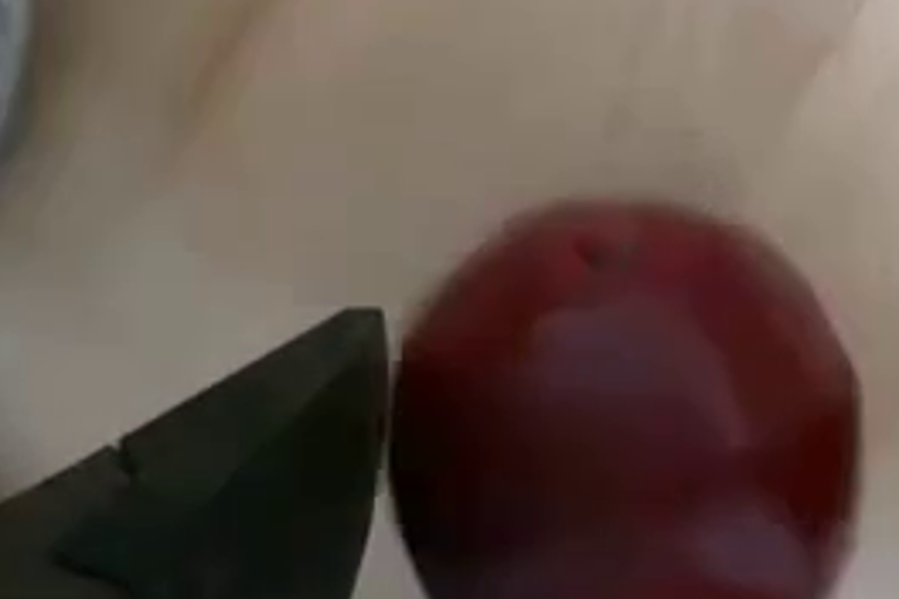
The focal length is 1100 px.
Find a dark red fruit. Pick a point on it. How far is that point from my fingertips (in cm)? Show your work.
Where the fingertips would meet: at (677, 349), depth ≈ 10.9 cm
Dark red fruit: at (628, 447), depth ≈ 9.4 cm
Ahead = object depth - fingertip depth = 9.4 - 10.9 = -1.5 cm
Right of the fingertips ≈ -0.6 cm
Down from the fingertips ≈ 0.6 cm
Straight-line distance = √(ahead² + right² + down²) = √((-1.5)² + (-0.6)² + 0.6²) = 1.7 cm
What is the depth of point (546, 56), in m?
0.134
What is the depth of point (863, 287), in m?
0.125
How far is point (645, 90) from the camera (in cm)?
13.1
